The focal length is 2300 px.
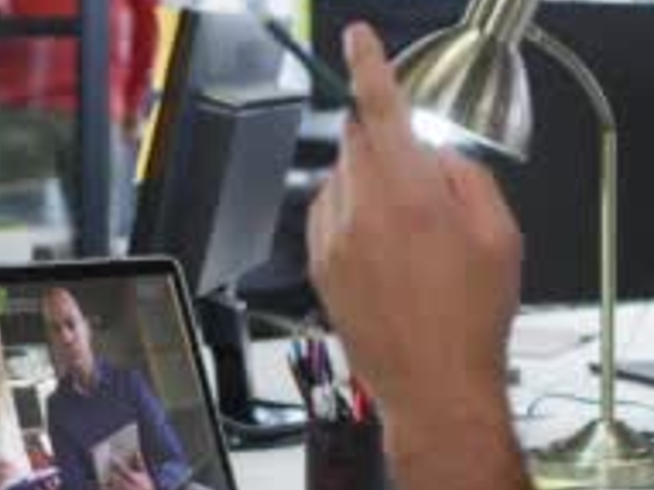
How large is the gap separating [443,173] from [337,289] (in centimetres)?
9

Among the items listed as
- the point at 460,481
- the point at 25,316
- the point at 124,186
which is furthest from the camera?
the point at 124,186

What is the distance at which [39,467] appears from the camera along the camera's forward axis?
171cm

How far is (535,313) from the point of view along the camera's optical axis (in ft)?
11.6

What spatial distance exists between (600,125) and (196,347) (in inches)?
32.6

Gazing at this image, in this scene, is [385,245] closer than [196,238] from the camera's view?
Yes

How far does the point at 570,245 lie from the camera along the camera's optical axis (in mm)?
2662

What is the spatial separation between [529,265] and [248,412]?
0.43m

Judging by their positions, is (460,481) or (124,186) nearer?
(460,481)

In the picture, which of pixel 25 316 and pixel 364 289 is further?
pixel 25 316

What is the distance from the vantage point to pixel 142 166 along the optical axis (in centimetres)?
227

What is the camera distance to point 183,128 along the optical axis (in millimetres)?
2260

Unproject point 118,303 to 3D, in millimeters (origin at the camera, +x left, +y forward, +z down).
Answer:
(166, 1823, 46)

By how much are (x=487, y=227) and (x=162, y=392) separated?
617 mm

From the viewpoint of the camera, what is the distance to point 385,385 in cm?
124

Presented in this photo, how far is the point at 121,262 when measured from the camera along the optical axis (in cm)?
184

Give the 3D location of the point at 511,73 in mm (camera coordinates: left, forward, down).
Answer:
(-142, 1773, -132)

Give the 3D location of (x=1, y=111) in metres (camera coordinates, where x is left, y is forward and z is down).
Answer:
(0.79, 5.54, -0.32)

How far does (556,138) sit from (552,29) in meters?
0.12

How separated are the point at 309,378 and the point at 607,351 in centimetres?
43

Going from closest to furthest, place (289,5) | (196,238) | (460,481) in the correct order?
(460,481), (196,238), (289,5)

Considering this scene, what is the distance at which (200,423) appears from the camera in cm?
183

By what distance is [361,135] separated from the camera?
1.25 metres
